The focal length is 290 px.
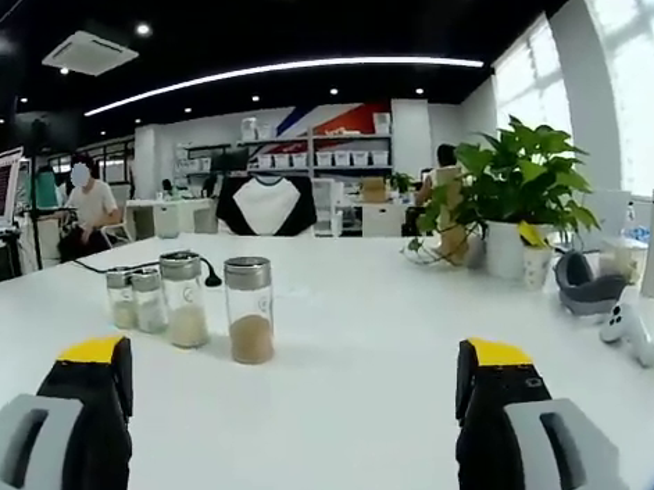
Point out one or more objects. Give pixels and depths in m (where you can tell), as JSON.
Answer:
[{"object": "grey headset", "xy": [585, 282]}, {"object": "tall bottle", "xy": [249, 310], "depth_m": 0.307}, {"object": "white tabletop", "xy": [367, 338], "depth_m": 0.387}, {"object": "potted plant", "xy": [517, 192], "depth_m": 0.502}]

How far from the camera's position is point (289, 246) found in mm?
989

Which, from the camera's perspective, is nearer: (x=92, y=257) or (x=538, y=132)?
(x=538, y=132)

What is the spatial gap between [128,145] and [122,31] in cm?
300.6

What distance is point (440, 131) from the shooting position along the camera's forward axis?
4.740 m

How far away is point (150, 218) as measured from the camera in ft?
10.915

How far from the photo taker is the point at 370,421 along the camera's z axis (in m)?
0.231

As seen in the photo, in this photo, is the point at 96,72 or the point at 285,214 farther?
the point at 96,72

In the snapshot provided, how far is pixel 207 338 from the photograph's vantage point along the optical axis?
355 mm

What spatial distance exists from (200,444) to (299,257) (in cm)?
65.3

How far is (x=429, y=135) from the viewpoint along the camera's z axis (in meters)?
4.725

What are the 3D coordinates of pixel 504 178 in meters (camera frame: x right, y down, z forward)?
(0.380, -0.127, 0.524)

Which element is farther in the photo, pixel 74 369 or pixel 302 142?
pixel 302 142

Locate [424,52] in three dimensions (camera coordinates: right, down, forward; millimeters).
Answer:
(1482, -2678, 3347)

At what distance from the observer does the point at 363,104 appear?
485.8 centimetres

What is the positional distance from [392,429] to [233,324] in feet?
0.667

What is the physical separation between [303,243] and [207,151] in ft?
15.852

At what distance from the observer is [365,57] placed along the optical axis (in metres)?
3.105
